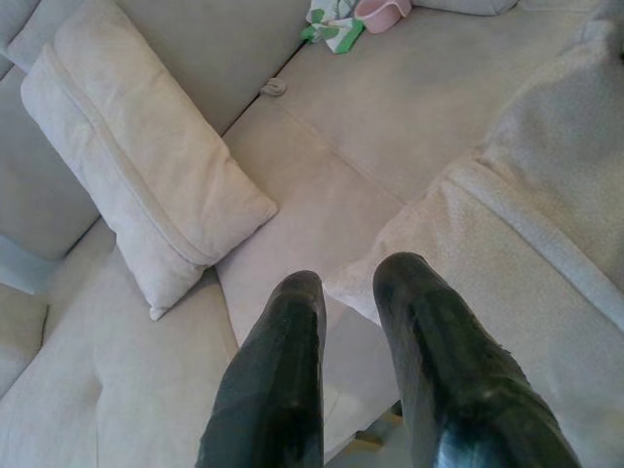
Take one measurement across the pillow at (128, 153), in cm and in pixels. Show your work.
Physical size: about 23.4 cm
Opposite edges: (85, 188), (192, 104)
Size in pixels = sqrt((192 - 85)^2 + (188 - 104)^2) = 136 px
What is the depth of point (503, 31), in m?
0.47
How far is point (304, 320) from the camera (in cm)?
7.3
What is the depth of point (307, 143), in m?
0.62
